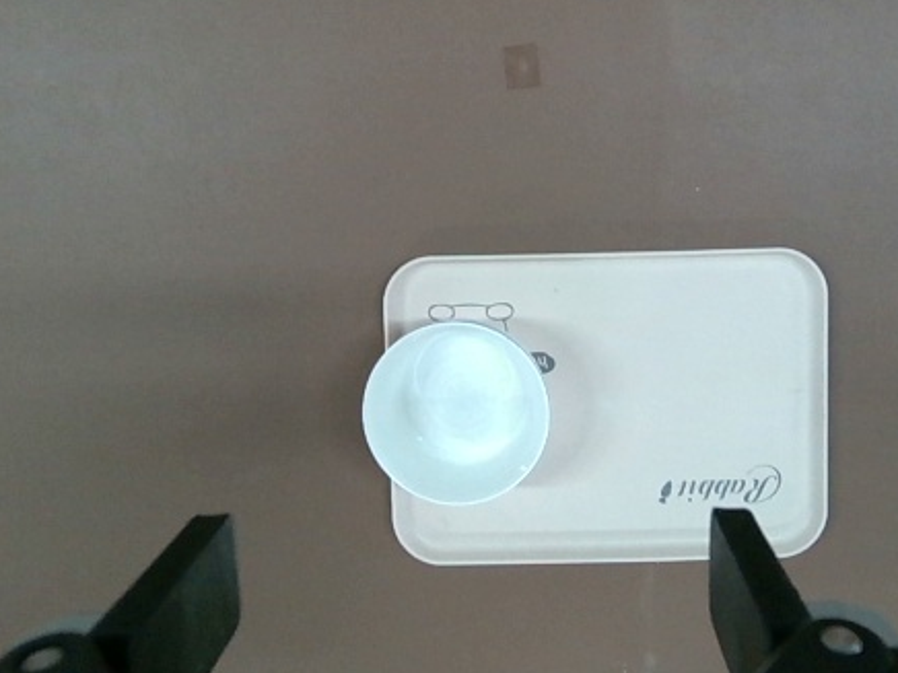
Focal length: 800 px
Question: Is the cup seen at (x=454, y=410) less broad than 200 mm?
Answer: Yes

Question: The cup seen at (x=454, y=410) is the target. Which way does the tray seen at (x=682, y=359) have to move in the image to reach it, right or left?
Answer: Left

